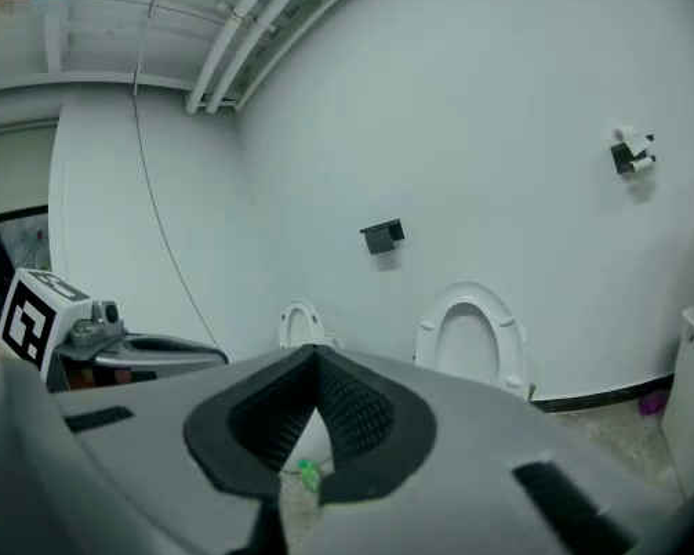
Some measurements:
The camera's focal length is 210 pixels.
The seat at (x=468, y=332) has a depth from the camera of 66.2 centimeters.
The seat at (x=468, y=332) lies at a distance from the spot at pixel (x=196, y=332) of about 153.4 centimeters.
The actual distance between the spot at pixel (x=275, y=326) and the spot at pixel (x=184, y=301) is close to 74.8 centimeters.
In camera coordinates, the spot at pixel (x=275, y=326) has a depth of 167.6 centimeters.
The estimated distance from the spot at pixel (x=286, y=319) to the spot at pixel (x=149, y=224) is 113.0 centimeters.
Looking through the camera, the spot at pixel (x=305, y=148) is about 114.4 centimeters away.
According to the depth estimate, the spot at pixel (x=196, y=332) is 120.9 centimeters from the camera.
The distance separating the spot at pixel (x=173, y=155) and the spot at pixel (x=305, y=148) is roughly 107.0 centimeters.
